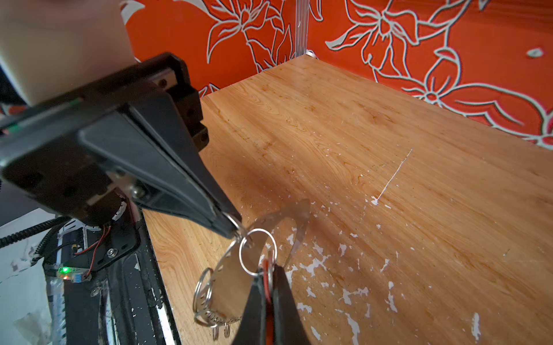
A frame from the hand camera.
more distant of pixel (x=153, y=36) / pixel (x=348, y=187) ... Pixel (x=153, y=36)
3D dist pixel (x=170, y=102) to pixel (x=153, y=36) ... 57.4cm
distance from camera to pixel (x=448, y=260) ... 27.6cm
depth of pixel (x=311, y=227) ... 32.3cm
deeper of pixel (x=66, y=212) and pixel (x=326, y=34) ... Pixel (x=326, y=34)
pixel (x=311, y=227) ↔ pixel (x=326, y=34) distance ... 68.8cm
